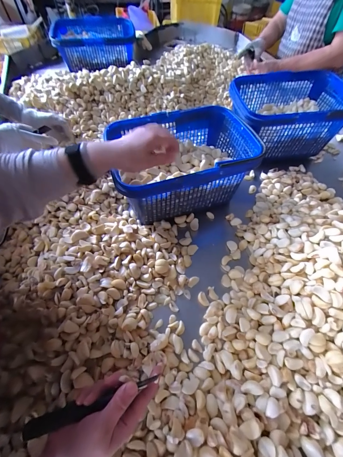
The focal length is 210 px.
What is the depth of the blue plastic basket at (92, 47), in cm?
93.4
